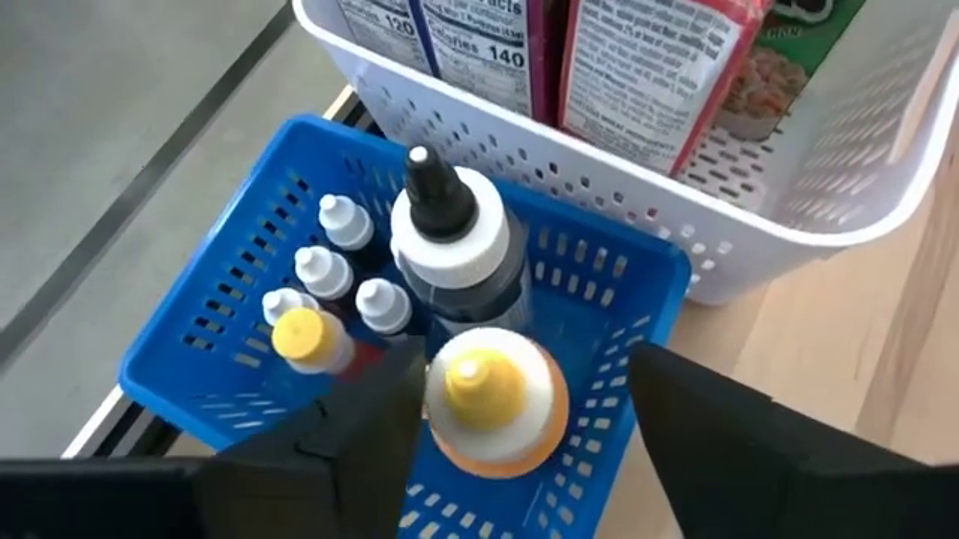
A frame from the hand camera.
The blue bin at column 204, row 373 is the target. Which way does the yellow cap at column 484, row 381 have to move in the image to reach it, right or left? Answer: left
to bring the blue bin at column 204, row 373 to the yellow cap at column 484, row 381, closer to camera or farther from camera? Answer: closer
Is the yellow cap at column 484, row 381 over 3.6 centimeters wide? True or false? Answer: false
